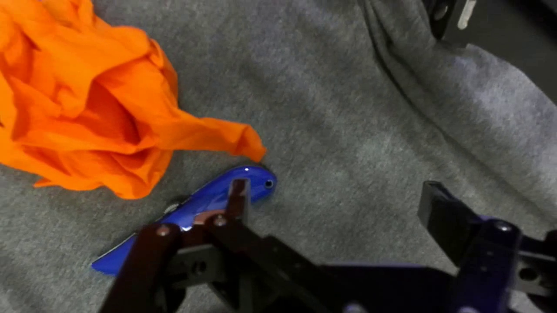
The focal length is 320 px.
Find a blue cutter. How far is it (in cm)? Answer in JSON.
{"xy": [208, 191], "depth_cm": 22.2}
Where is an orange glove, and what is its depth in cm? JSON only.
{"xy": [95, 108], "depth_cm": 16.8}
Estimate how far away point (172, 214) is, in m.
0.222
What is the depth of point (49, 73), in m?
0.165
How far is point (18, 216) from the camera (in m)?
0.220
